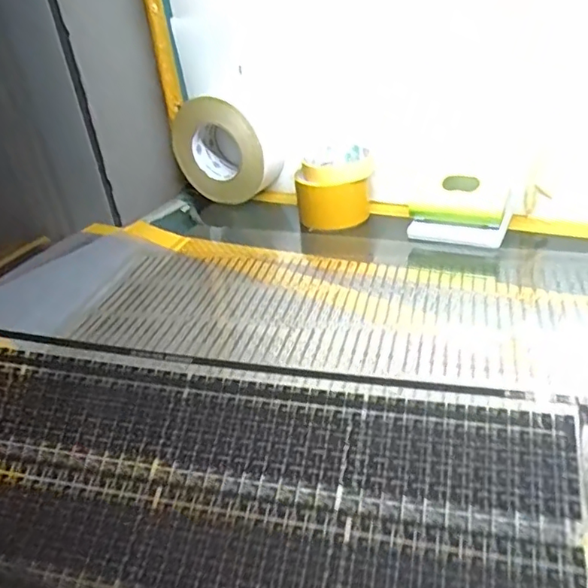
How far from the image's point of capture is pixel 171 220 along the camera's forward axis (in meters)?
0.805

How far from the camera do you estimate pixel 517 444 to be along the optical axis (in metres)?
0.267

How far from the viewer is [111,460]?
310 millimetres

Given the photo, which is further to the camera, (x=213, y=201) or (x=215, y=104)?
(x=213, y=201)

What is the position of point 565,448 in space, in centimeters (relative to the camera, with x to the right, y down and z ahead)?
(12.6, 7.2, 26.2)

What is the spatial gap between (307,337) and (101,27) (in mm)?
675

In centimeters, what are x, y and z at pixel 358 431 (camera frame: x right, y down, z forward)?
(3.3, 7.0, 28.9)

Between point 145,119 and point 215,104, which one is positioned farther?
point 145,119

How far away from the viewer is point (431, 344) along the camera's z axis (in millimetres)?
449

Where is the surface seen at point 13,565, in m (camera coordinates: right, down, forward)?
(-0.147, 0.142, 0.295)

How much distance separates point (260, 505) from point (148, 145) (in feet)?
2.869

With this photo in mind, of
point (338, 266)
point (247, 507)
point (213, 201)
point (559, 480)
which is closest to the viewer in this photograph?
point (559, 480)

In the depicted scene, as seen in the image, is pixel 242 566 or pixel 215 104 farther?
pixel 215 104

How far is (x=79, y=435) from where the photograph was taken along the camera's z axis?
1.056 feet

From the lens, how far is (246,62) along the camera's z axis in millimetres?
736

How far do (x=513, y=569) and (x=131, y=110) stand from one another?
939mm

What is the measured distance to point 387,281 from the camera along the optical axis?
53.7 centimetres

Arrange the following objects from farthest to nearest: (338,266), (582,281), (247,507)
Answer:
(338,266)
(582,281)
(247,507)

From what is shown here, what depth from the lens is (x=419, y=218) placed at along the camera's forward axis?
627 millimetres

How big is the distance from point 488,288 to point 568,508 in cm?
28.6

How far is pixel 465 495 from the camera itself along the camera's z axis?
0.853 ft

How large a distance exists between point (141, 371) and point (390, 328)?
8.85 inches

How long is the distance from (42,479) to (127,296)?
28.9 cm
